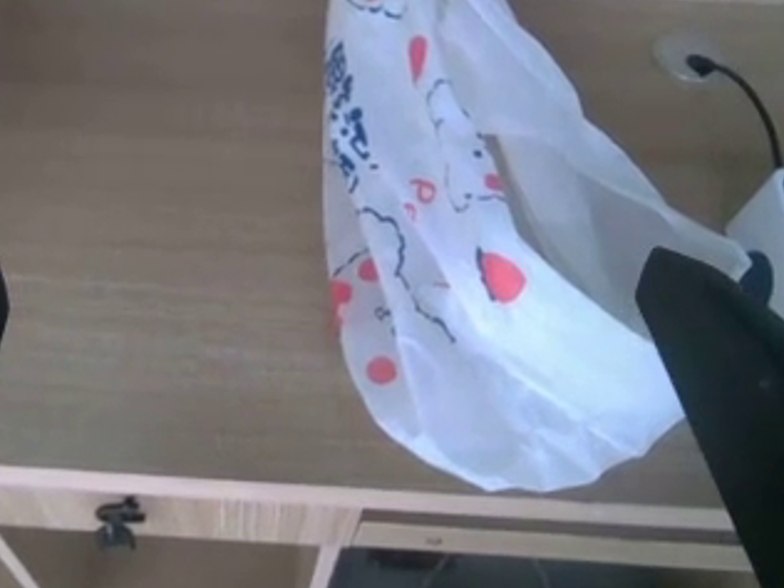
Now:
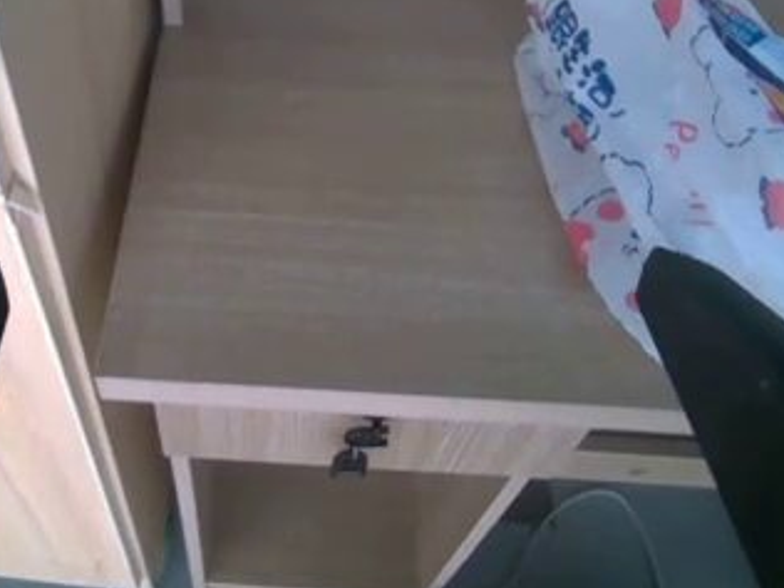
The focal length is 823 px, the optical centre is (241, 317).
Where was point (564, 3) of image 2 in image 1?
[339, 46]
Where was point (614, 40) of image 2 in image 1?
[375, 89]
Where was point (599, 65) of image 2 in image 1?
[356, 114]
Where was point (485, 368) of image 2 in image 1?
[227, 442]
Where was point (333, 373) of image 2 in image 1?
[65, 448]
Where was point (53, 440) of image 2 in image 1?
out of view
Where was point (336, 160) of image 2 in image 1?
[115, 214]
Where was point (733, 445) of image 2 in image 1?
on the gripper
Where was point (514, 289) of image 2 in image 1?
[276, 354]
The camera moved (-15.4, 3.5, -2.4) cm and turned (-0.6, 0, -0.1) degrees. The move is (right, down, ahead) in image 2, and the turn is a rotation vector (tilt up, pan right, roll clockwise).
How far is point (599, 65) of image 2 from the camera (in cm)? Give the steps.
Same point in image 1: (356, 114)
Lens distortion: small
Without the rotation = (356, 114) rotated by (0.6, 0, 0.1) degrees = (357, 105)
Disparity in x = 357 - 599 = -242 px
Pixels from centre = 357 - 241 = 116 px
Depth = (focal length × move right - pixels from centre × move ahead) / disparity = (823 × (-15.4) - 116 × (-2.4)) / (-242) = (-12674.2 - (-278.4)) / (-242) = -12395.8 / (-242) = 51.2 cm
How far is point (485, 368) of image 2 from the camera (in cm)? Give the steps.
Same point in image 1: (227, 442)
Lens distortion: small
Without the rotation = (227, 442) rotated by (0.6, 0, 0.1) degrees = (227, 433)
Disparity in x = 227 - 485 = -258 px
Pixels from centre = 227 - 241 = -14 px
Depth = (focal length × move right - pixels from centre × move ahead) / disparity = (823 × (-15.4) - (-14) × (-2.4)) / (-258) = (-12674.2 - 33.6) / (-258) = -12707.8 / (-258) = 49.3 cm
